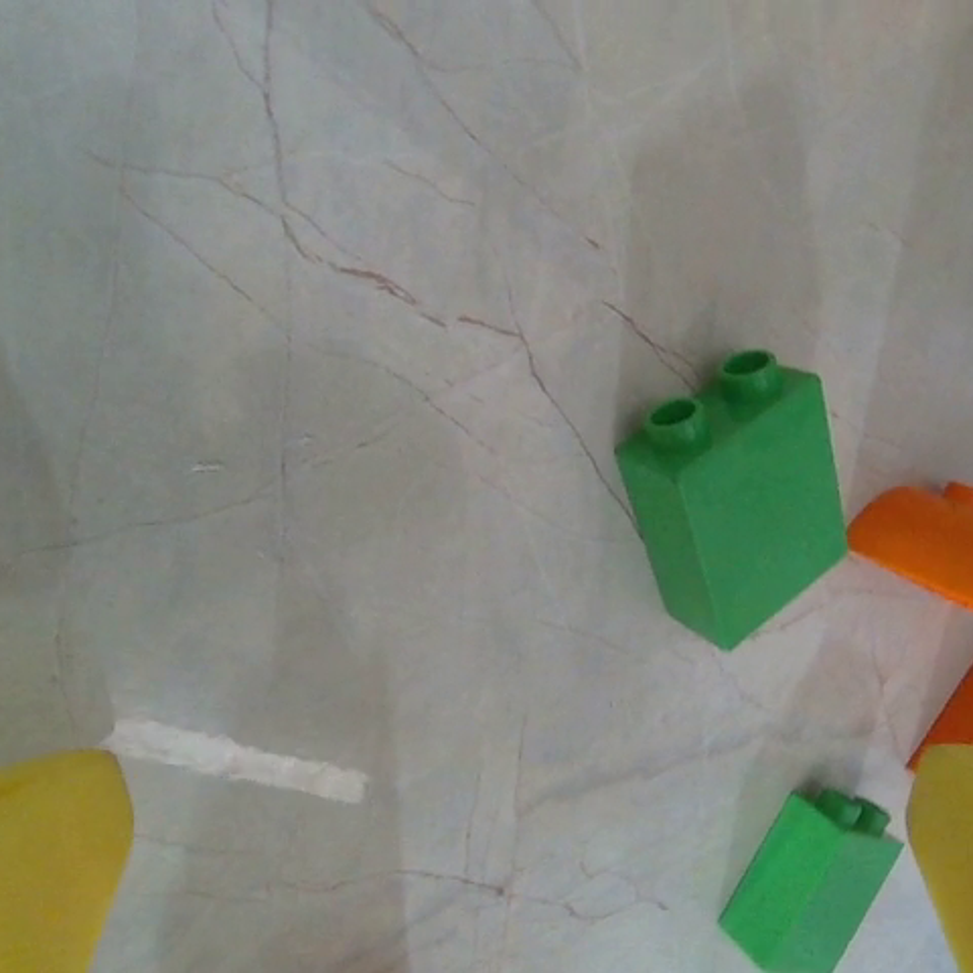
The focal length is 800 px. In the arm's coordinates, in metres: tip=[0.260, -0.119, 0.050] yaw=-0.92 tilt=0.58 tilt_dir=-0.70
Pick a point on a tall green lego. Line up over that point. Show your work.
Tall green lego: at (736, 507)
Spot straight below the gripper: (394, 661)
Error right in the image ≈ 0.052 m
Error up in the image ≈ 0.020 m
Image right, in the arm's axes = (cos(yaw), sin(yaw)) = (cos(-0.92), sin(-0.92)) = (0.606, -0.796)
Image up, in the arm's axes = (-sin(yaw), cos(yaw)) = (0.796, 0.606)
Move = error right · image right + error up · image up = 0.052 · (0.606, -0.796) + 0.020 · (0.796, 0.606) = (0.047, -0.029) m
Target = tip + move = (0.260, -0.119) + (0.047, -0.029) = (0.307, -0.148) m
Length of the move = √(0.047² + (-0.029)²) = 0.055 m
Lined up before moving (within 0.02 m)? 0.055 ≥ 0.02, so no
